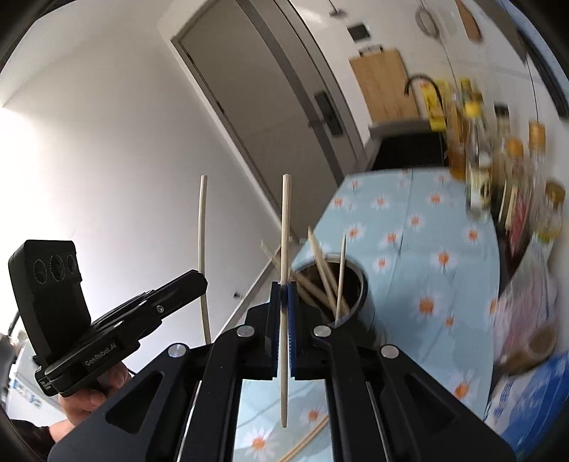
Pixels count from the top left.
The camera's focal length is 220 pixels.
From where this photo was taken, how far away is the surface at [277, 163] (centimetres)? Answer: I'd say 153.7 centimetres.
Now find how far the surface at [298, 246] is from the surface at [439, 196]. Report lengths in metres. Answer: I'd say 1.657 metres.
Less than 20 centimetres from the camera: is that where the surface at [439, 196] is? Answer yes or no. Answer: No.
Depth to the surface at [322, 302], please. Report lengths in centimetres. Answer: About 26.7 centimetres from the camera.
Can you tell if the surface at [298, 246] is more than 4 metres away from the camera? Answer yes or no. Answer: No.
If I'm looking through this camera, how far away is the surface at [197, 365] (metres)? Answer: About 0.066 metres from the camera.
